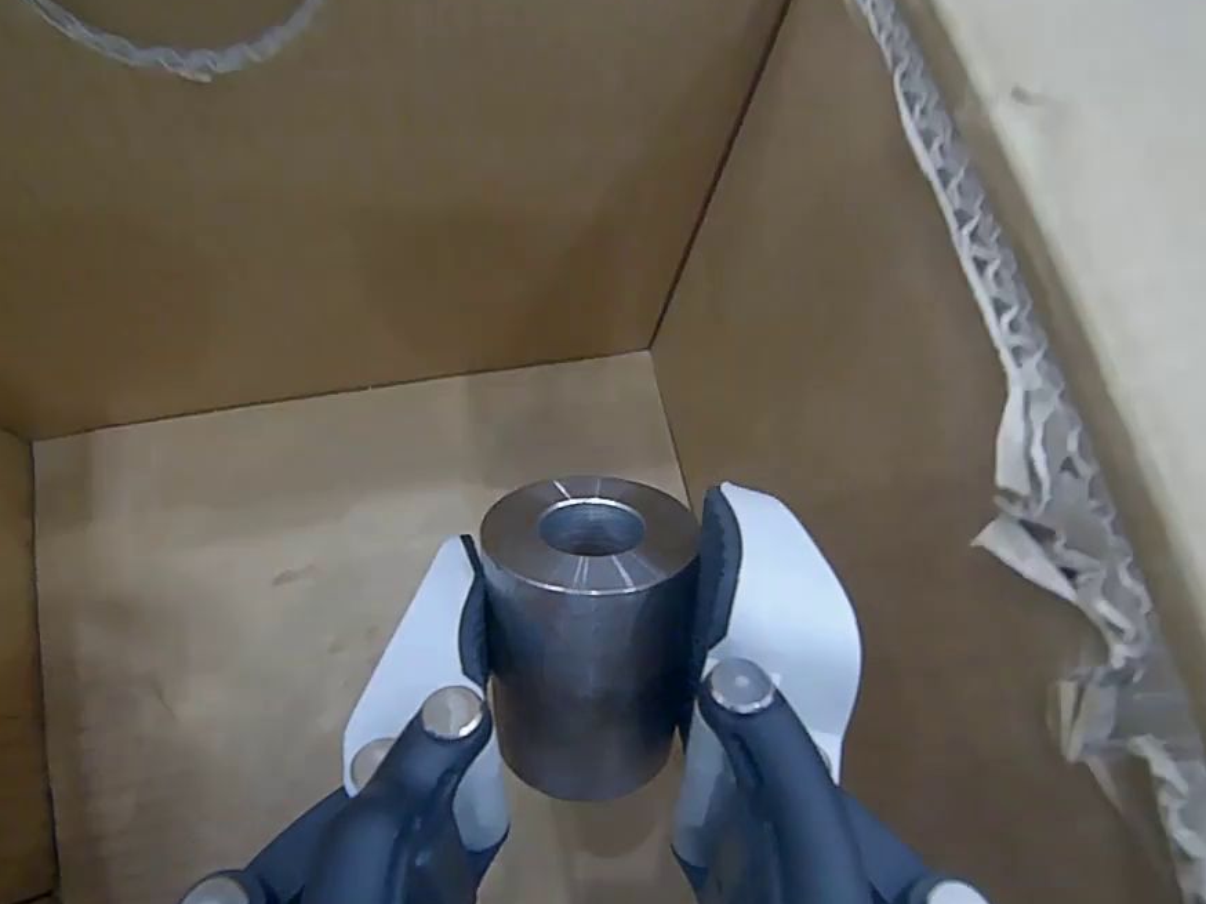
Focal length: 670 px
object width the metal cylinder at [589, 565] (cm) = 3.2
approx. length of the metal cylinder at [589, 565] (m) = 0.057
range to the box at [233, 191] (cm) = 14.8
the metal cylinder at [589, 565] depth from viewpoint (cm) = 10.3
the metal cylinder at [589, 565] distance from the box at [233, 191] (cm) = 12.5
